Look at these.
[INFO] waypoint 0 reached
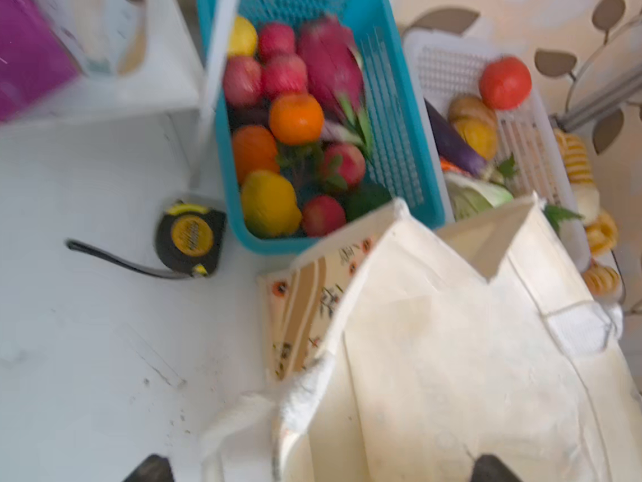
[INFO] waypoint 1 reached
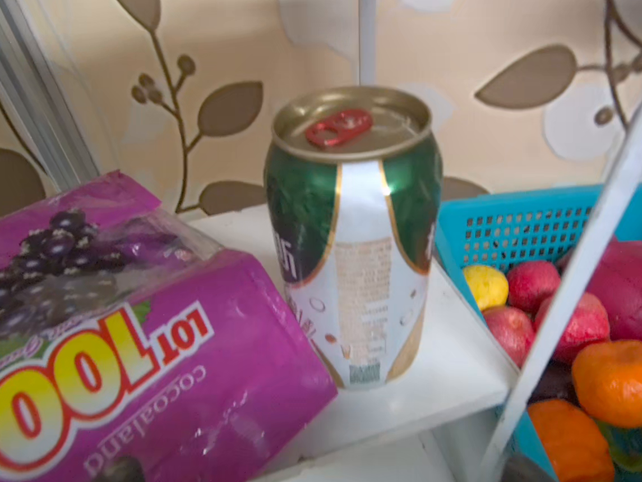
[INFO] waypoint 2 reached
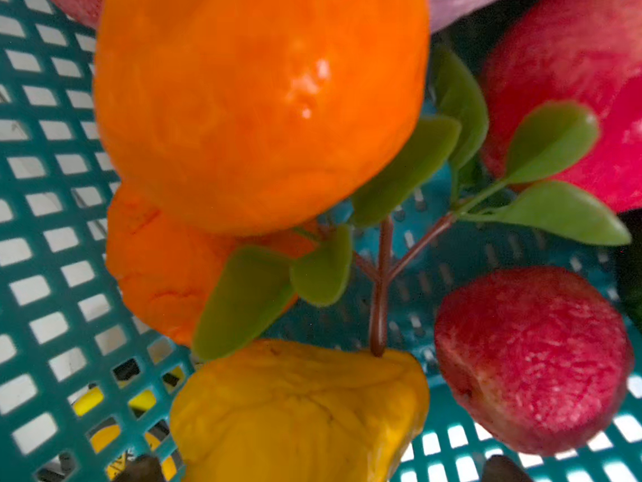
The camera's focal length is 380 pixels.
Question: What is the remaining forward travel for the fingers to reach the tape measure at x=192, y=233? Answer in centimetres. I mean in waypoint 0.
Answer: 31.1 cm along the approach axis.

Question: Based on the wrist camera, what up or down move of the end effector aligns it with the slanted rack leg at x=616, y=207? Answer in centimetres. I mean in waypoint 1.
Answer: Offset is 5.0 cm up.

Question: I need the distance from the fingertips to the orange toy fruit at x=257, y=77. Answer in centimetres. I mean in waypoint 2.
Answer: It measures 8.6 cm.

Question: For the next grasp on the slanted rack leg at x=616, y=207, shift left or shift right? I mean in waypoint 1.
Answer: The slanted rack leg at x=616, y=207? right.

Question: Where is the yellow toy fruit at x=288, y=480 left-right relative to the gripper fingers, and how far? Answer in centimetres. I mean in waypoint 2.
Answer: Should be 0.7 cm left.

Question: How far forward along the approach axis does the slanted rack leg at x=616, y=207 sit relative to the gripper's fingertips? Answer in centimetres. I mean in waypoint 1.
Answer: The slanted rack leg at x=616, y=207 is 4.9 cm ahead.

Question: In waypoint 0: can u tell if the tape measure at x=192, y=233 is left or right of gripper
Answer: Left!

